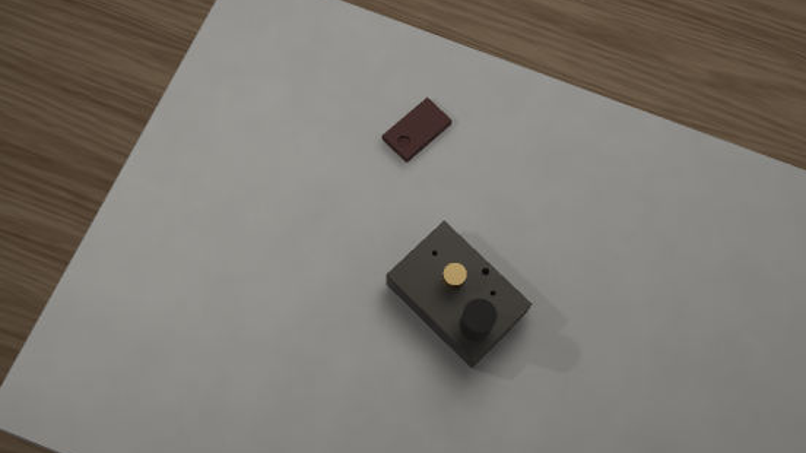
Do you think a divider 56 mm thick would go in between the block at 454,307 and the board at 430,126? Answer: Yes.
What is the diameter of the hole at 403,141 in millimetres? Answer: Approx. 14 mm.
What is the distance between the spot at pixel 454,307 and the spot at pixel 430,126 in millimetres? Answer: Approx. 209 mm.
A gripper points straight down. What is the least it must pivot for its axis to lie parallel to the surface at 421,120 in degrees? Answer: Approx. 90°.
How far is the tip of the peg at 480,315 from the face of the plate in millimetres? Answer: Approx. 38 mm.
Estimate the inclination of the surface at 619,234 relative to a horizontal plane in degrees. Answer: Approx. 0°.
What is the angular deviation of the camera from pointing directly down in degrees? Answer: Approx. 20°.
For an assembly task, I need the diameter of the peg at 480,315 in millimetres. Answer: Approx. 32 mm.
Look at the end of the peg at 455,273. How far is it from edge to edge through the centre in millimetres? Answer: Approx. 22 mm.
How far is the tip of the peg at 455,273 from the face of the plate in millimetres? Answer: Approx. 20 mm.
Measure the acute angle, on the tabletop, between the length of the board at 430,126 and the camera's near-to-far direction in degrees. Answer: Approx. 43°.
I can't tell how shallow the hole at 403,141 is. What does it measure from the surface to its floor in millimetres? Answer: Approx. 5 mm.
